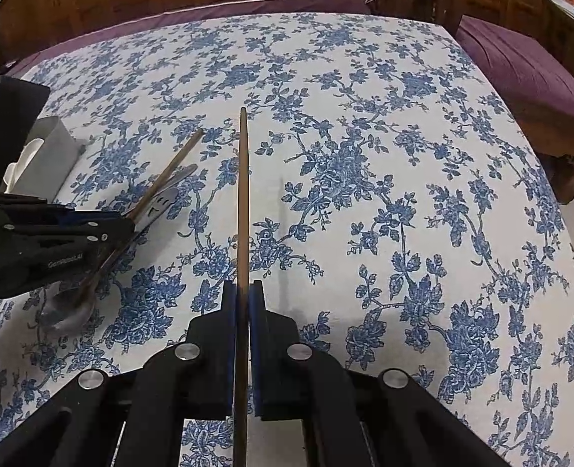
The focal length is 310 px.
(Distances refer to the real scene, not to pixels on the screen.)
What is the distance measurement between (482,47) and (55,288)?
967 mm

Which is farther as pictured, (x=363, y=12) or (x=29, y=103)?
(x=363, y=12)

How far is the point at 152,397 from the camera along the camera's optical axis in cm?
6.1

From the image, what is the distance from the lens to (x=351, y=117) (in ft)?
0.976

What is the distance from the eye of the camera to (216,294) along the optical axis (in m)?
0.202

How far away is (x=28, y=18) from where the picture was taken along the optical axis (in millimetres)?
929

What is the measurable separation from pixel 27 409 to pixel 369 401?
247 mm

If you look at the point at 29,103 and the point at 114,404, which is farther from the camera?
the point at 29,103

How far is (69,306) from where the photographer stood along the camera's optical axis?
0.183m

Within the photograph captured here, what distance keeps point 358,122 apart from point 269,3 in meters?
0.901

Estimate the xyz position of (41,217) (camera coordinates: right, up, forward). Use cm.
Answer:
(-17.5, 0.9, 17.0)

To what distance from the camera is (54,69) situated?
1.640ft

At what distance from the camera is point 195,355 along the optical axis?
79 millimetres

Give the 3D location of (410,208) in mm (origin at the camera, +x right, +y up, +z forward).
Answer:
(99, 18, 233)

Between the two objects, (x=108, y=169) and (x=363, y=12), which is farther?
(x=363, y=12)

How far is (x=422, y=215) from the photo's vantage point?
0.230 meters

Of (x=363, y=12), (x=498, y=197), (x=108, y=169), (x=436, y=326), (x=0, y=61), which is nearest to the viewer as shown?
(x=436, y=326)

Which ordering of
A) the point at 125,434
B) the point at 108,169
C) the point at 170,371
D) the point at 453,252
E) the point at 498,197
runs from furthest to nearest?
the point at 108,169
the point at 498,197
the point at 453,252
the point at 170,371
the point at 125,434

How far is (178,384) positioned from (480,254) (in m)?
0.227

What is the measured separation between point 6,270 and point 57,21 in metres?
1.763

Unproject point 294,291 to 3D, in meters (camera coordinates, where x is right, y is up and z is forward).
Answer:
(0.005, -0.038, 0.202)

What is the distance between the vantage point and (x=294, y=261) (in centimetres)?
21.4

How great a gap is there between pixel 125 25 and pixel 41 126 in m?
1.061
